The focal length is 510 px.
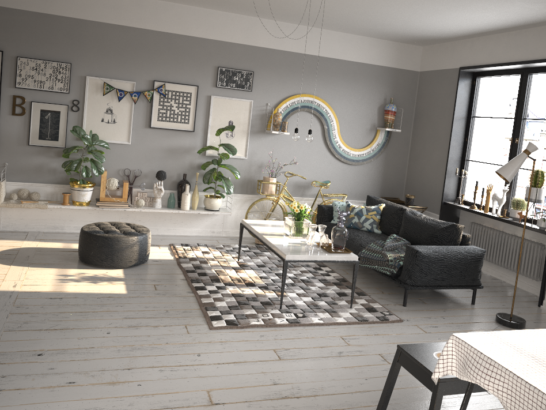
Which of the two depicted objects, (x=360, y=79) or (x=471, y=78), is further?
(x=360, y=79)

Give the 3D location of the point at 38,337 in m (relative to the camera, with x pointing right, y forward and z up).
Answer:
(-1.62, 3.59, -0.91)

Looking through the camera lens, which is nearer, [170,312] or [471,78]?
[170,312]

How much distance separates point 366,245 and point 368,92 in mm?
2700

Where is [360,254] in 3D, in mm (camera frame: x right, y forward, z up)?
(947, 5595, -528)

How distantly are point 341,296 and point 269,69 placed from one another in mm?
3340

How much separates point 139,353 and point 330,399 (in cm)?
130

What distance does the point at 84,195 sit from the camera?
20.0 feet

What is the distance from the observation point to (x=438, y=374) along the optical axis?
2.33m

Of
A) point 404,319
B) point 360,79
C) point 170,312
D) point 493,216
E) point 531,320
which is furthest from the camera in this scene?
point 360,79

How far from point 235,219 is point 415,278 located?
9.53 feet

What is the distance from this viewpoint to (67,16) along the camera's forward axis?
5937 millimetres

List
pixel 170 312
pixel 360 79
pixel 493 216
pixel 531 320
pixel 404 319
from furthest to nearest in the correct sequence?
pixel 360 79 → pixel 493 216 → pixel 531 320 → pixel 404 319 → pixel 170 312

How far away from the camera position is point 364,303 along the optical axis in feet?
16.2

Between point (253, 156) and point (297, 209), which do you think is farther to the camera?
point (253, 156)

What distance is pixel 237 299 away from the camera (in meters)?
4.65

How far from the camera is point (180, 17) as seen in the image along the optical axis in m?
6.35

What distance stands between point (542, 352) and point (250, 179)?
5134mm

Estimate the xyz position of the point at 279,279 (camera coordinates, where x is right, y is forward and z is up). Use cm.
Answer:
(6, 539, -77)

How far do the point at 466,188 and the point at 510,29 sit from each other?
2226 millimetres

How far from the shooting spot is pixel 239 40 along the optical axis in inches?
262

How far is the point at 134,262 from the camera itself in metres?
5.27

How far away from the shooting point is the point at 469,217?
6963 mm
